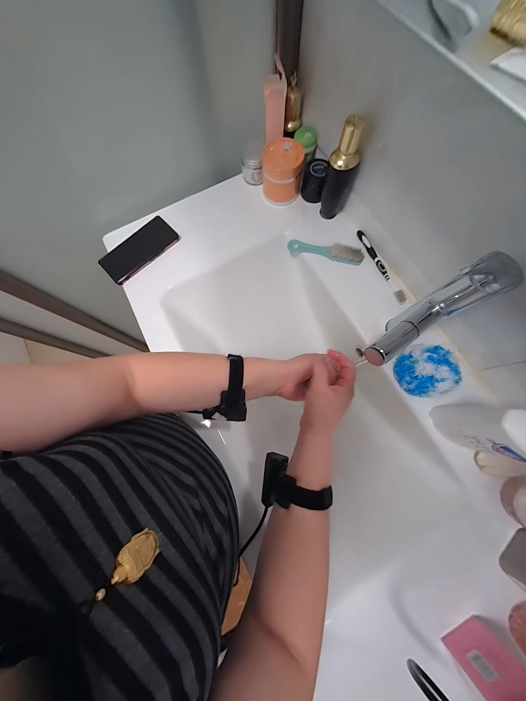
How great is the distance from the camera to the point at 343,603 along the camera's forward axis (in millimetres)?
350

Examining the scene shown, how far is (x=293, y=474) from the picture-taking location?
11.80 inches

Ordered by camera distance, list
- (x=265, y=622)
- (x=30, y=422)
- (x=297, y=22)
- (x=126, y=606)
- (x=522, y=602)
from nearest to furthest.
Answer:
(x=126, y=606) < (x=30, y=422) < (x=265, y=622) < (x=522, y=602) < (x=297, y=22)

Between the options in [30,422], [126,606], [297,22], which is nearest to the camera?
[126,606]

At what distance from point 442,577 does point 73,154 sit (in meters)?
1.092

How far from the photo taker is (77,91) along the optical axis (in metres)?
0.429

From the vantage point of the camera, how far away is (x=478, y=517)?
1.180ft

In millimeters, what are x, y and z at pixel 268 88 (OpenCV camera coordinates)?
(11, -506, 435)

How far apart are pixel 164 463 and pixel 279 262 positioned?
0.443m

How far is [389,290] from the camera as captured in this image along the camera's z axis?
452 mm

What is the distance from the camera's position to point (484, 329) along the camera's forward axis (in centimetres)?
39.4

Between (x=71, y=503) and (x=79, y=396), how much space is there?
0.286 ft

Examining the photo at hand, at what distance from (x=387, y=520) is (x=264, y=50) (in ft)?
3.025

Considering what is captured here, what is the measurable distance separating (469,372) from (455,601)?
13.78 inches

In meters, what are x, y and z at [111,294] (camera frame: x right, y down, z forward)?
(-0.422, -0.157, 0.628)

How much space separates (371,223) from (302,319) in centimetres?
24.5

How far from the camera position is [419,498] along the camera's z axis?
40.9 cm

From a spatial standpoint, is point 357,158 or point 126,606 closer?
point 126,606

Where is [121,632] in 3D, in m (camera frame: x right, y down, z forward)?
(-0.086, 0.172, 0.137)

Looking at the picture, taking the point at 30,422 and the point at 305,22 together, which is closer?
the point at 30,422

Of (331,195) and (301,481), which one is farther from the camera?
(331,195)

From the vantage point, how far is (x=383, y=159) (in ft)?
1.327

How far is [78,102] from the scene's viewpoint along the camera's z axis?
1.469 feet
